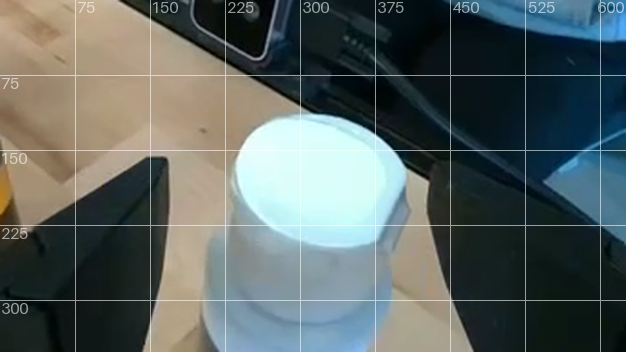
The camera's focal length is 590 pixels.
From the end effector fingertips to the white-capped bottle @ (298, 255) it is 0.03 m.
